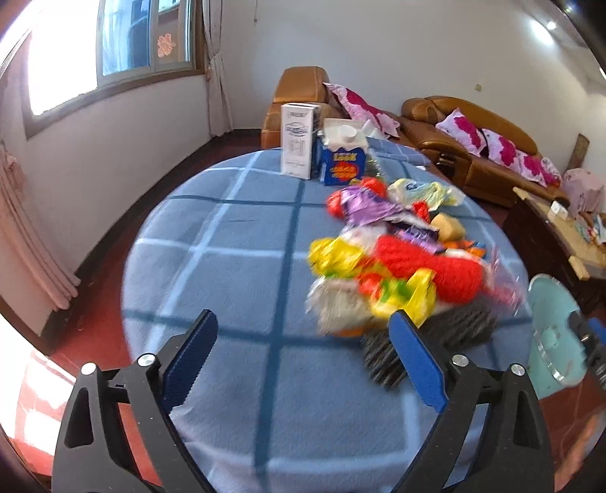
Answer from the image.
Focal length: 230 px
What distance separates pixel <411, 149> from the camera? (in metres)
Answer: It's about 1.115 m away.
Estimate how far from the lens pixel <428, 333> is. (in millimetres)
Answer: Looks like 154 mm.
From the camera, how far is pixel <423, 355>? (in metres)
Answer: Estimated at 0.077 m.
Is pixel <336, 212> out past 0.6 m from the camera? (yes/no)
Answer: no
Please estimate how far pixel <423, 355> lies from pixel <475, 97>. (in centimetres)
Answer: ~316.7 cm
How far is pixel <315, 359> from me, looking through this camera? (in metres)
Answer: That's 0.174 m.
